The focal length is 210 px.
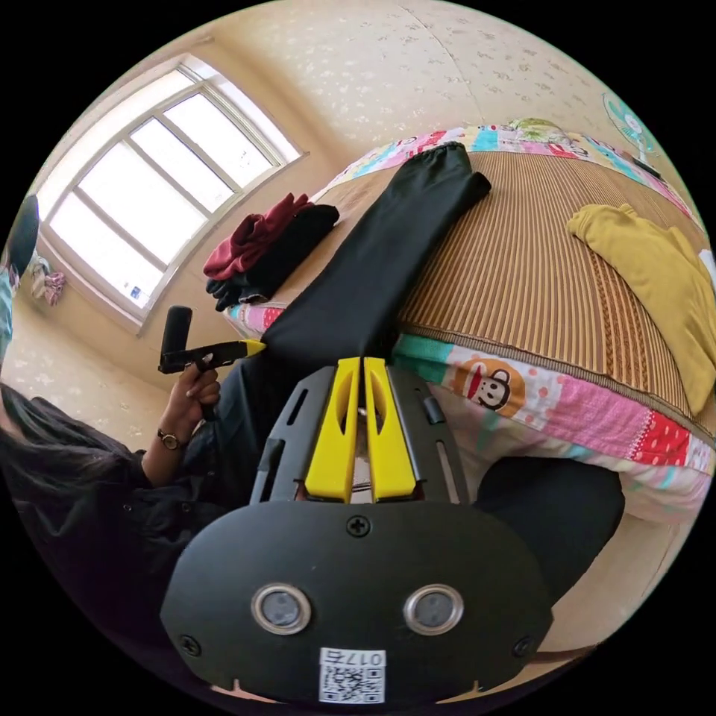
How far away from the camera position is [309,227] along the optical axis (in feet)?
2.101

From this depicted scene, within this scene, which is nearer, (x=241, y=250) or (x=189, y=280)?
(x=241, y=250)

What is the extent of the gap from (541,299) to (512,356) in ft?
0.351

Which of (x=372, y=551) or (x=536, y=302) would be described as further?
(x=536, y=302)

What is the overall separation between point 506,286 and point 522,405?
17.5 cm

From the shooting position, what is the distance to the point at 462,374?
0.812 feet

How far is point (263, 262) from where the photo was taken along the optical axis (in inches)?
23.43

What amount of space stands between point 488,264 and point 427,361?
0.661ft

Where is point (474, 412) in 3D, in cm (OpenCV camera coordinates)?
(15.5, 6.2, 25.2)

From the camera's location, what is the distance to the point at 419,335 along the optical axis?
0.957 ft

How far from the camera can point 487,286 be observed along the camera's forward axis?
10.58 inches

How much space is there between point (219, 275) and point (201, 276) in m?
1.147

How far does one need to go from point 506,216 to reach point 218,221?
1.975 m

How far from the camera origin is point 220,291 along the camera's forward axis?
2.601 ft

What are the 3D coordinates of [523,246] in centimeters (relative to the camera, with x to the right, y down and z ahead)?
(28.9, -21.0, 26.3)

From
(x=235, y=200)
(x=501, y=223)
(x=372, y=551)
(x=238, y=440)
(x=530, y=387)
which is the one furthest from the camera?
(x=235, y=200)

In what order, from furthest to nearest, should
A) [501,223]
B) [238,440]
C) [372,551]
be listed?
[238,440], [501,223], [372,551]

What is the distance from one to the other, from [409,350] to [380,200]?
1.863 feet

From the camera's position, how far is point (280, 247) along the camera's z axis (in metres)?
0.608

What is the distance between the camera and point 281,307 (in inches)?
21.44

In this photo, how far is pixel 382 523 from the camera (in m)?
0.045

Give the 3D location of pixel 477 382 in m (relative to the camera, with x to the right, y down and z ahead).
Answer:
(0.147, 0.020, 0.235)
